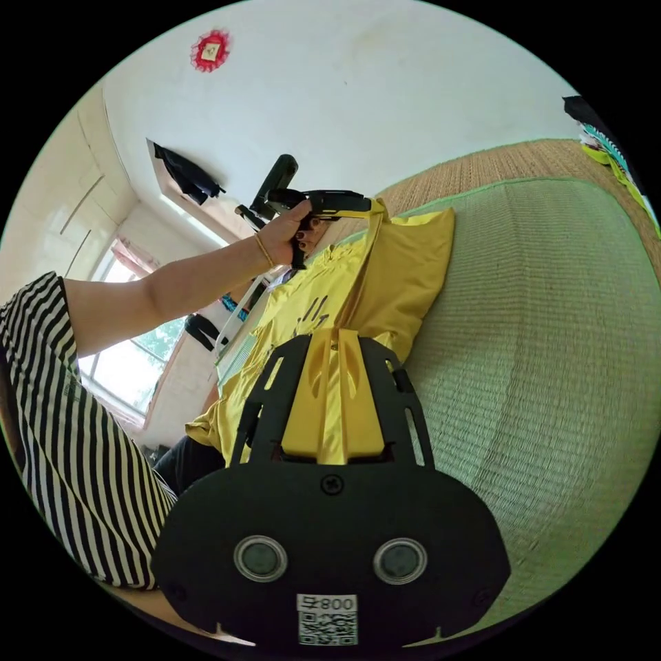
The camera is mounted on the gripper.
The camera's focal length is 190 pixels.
pixel (x=229, y=234) range from camera	79.0 inches
pixel (x=476, y=255) range from camera	8.3 inches
pixel (x=460, y=326) range from camera	7.5 inches
pixel (x=410, y=470) range from camera	1.9 inches
pixel (x=176, y=351) range from camera	108.2 inches
pixel (x=175, y=232) range from camera	95.6 inches
pixel (x=237, y=380) camera range	23.9 inches
dist pixel (x=460, y=326) to pixel (x=237, y=380)	25.6 inches
